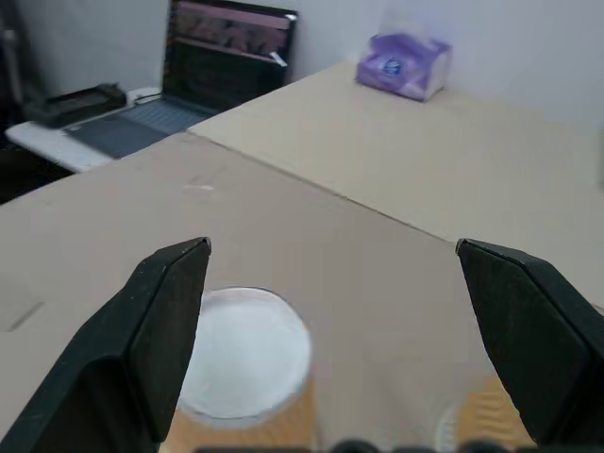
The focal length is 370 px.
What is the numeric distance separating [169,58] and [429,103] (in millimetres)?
652

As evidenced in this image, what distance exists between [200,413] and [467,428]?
0.125 meters

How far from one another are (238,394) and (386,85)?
573mm

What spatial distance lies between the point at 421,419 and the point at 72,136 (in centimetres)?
80.7

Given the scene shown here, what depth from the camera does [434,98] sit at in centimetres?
60.8

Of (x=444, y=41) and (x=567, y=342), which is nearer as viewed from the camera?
(x=567, y=342)

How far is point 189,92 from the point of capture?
903mm

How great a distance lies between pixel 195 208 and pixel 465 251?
0.268 m

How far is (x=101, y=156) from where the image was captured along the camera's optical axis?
694mm

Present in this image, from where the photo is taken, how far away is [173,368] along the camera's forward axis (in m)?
0.075

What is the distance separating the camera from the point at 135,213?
1.029ft

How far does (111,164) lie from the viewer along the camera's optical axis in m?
0.373

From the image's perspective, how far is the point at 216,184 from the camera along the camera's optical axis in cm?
36.1

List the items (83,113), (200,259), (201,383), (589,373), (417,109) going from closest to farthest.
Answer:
(589,373)
(200,259)
(201,383)
(417,109)
(83,113)

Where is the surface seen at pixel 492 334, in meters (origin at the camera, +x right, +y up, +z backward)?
(0.044, -0.025, -0.086)

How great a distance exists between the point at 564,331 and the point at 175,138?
431 mm

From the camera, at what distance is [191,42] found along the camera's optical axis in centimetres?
86.5

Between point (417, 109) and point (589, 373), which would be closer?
point (589, 373)

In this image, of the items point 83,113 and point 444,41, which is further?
point 83,113

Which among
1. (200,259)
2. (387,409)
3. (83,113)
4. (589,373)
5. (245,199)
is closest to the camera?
(589,373)

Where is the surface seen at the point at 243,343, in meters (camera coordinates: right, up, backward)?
(-0.021, -0.043, -0.136)

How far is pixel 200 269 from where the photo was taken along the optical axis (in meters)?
0.097

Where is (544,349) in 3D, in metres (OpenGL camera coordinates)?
(0.044, -0.023, -0.068)
